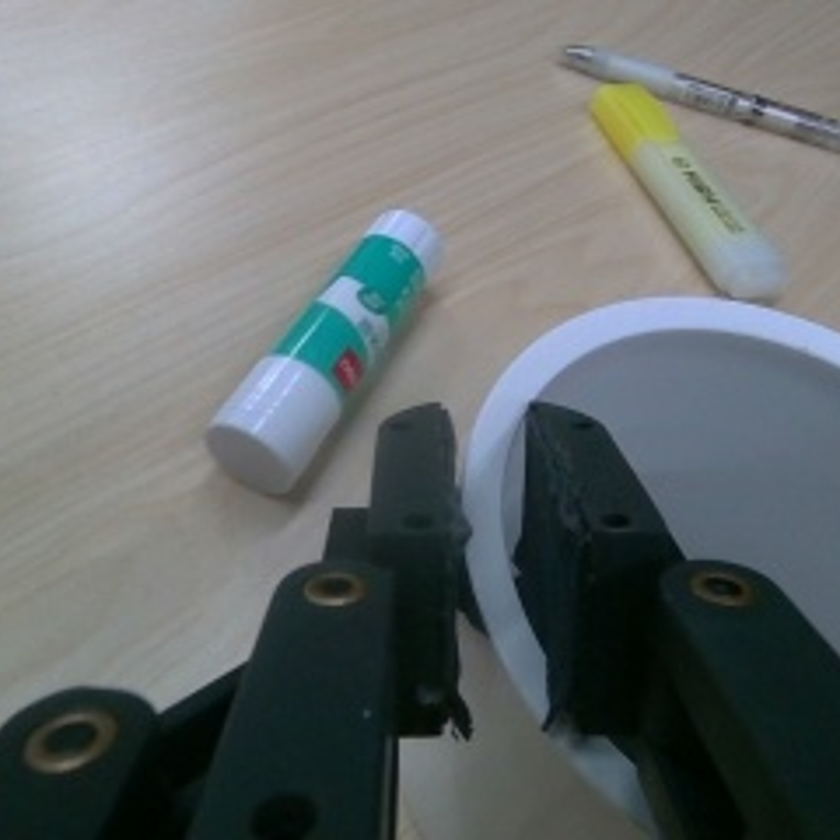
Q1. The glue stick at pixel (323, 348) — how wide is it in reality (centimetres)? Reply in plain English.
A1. I'd put it at 2.6 cm.

